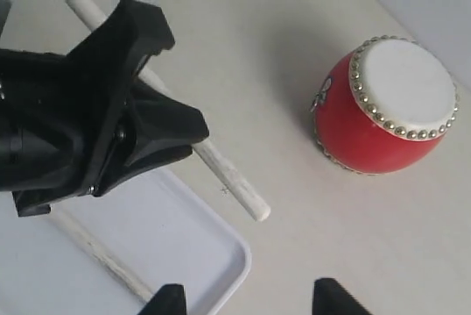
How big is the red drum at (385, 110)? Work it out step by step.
Actual size ≈ 13.0 cm
Edge pixels: (338, 63), (427, 153)
Size in the image = √((427 − 338)² + (153 − 63)²) = 127 px
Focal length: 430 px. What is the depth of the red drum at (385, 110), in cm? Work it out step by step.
Depth = focal length × actual size ÷ size in the image = 430 × 13.0 ÷ 127 = 44.0 cm
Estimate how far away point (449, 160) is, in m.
0.55
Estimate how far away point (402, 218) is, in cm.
49.9
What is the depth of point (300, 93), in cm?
52.9
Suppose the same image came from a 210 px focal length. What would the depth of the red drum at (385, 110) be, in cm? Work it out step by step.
Depth = focal length × actual size ÷ size in the image = 210 × 13.0 ÷ 127 = 21.5 cm
